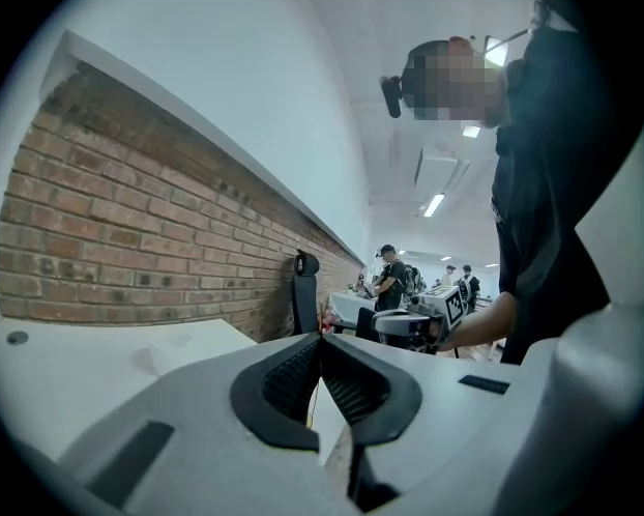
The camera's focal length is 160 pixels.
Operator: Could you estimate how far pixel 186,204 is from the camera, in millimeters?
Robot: Approximately 438 millimeters.
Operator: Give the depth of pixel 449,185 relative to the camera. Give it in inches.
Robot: I'd estimate 88.1 inches.
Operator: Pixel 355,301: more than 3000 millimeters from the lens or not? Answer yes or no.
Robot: No
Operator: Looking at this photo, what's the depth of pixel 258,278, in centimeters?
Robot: Estimated at 84.2 centimeters.
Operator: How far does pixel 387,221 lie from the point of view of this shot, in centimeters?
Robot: About 433.0 centimeters.
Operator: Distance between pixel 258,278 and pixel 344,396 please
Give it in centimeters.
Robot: I'd say 85.5 centimeters.
